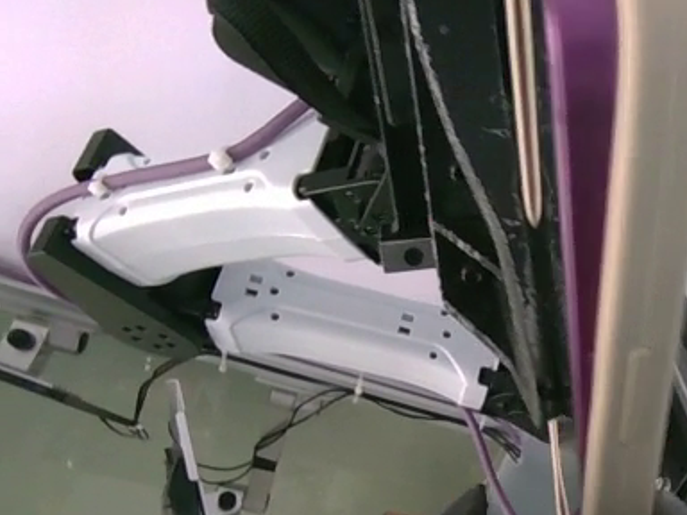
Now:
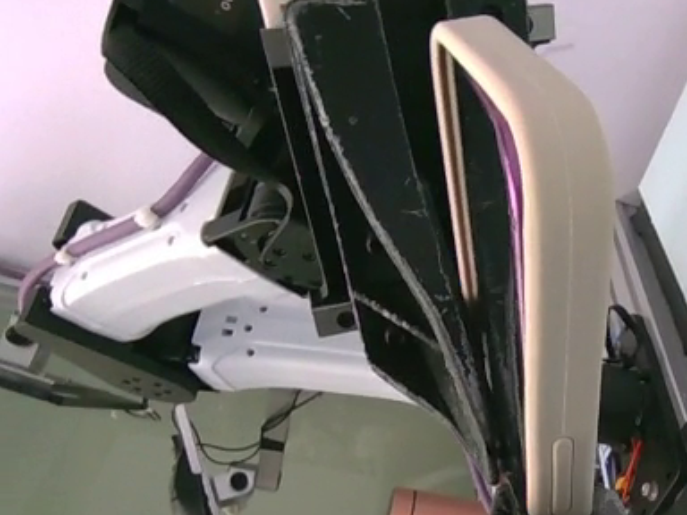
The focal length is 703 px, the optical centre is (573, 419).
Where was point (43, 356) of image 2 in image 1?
[42, 360]
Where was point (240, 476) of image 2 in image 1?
[229, 496]
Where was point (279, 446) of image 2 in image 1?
[271, 465]
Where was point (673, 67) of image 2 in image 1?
hidden
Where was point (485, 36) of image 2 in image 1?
out of view
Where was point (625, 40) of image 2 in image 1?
hidden
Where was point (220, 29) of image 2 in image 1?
out of view
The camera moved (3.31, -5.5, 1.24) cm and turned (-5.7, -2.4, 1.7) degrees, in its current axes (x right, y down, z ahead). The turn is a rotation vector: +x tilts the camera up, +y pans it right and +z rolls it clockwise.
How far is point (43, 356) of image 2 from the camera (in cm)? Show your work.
Same point in image 1: (42, 360)
Lens distortion: too large to triangulate
Depth ≈ 76.0 cm
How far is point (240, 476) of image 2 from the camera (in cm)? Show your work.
Same point in image 1: (229, 496)
Lens distortion: small
With the camera's turn undone = (229, 496) rotated by (5.7, 2.4, -1.7) degrees = (268, 434)
Parallax in y = 434 - 476 = -42 px
Pixels from centre = 434 - 419 = 15 px
Depth = (focal length * move down - pixels from centre * move ahead) / parallax = (703 * (-5.5) - 15 * 1.24) / (-42) = (-3866.5 - 18.6) / (-42) = -3885.1 / (-42) = 92.5 cm
